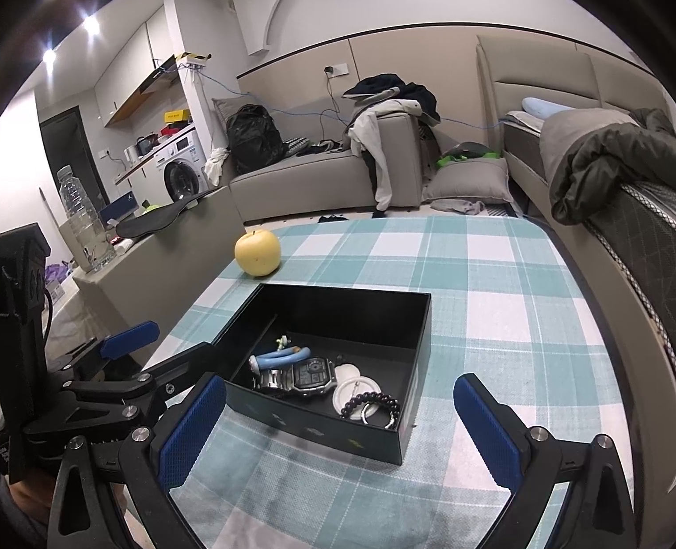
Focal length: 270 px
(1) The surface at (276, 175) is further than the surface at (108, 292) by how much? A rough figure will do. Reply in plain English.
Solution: Along the optical axis, the surface at (276, 175) is offset behind the surface at (108, 292) by 113cm.
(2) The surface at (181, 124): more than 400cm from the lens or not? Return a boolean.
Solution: False
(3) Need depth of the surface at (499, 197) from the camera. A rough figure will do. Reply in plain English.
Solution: The surface at (499, 197) lies at roughly 114cm from the camera.
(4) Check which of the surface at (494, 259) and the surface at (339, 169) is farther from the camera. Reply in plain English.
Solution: When the surface at (494, 259) and the surface at (339, 169) are compared by camera distance, the farther is the surface at (339, 169).
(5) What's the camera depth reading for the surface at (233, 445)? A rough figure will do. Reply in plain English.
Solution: Seen from the camera, the surface at (233, 445) lies at a depth of 20cm.
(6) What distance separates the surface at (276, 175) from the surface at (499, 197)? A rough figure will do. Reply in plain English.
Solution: Between the surface at (276, 175) and the surface at (499, 197), the distance is 119cm.
